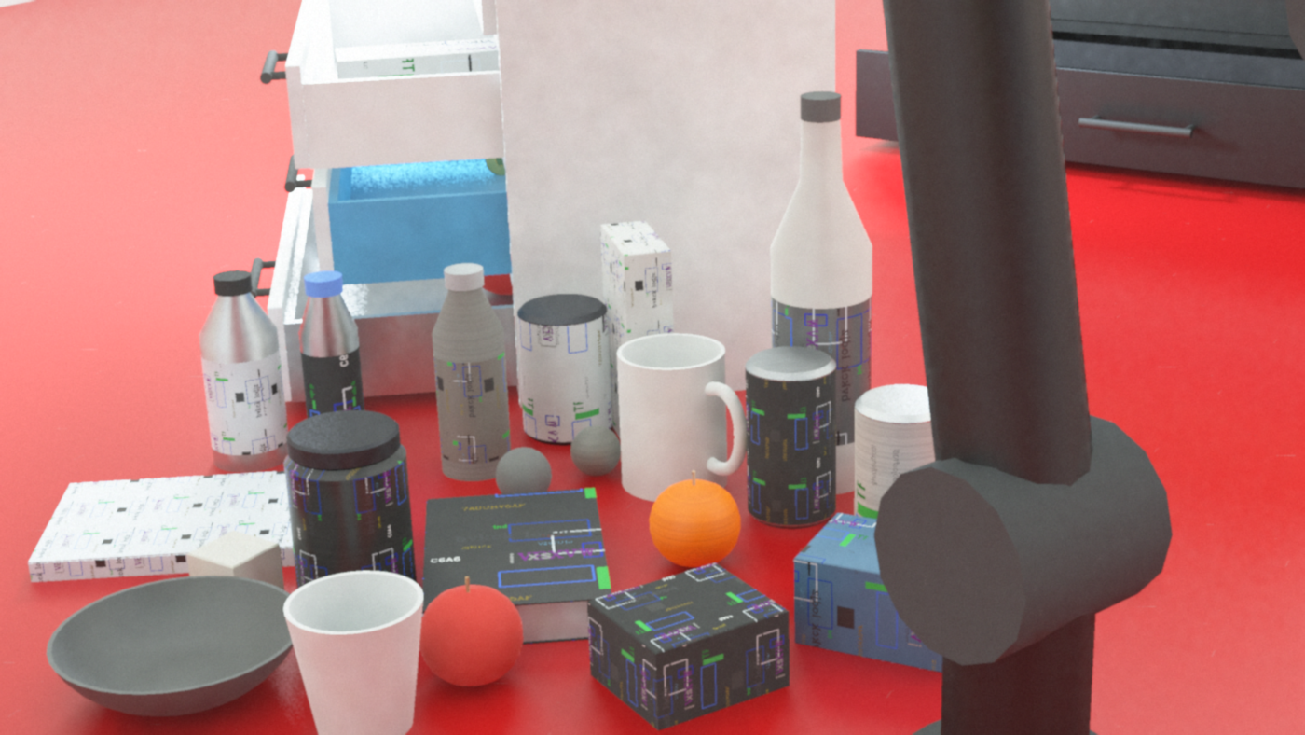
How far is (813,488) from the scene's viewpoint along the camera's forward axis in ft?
4.577

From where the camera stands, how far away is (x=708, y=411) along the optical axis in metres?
1.445

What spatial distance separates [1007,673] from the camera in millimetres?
966

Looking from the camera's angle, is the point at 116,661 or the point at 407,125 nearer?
the point at 116,661

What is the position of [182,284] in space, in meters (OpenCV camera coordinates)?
(-0.500, -0.089, 2.037)

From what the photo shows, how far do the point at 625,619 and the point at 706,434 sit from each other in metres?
0.306

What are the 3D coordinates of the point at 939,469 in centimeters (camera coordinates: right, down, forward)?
(14.0, 5.0, 93.7)

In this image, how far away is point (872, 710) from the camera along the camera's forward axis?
116.0 cm

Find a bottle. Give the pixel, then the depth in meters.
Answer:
(825, 271), 1.402 meters

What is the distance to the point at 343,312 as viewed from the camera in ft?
5.037

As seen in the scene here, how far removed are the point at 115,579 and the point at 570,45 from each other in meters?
0.556

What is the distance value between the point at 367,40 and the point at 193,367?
429 millimetres

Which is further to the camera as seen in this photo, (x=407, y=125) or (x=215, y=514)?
(x=407, y=125)

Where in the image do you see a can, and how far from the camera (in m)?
[790,436], 1.378 m

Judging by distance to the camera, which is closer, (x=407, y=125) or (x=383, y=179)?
(x=407, y=125)

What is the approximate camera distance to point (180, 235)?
2.219m

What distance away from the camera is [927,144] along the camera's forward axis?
913mm

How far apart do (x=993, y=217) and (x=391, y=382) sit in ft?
2.790

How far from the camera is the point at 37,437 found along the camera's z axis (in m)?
1.629
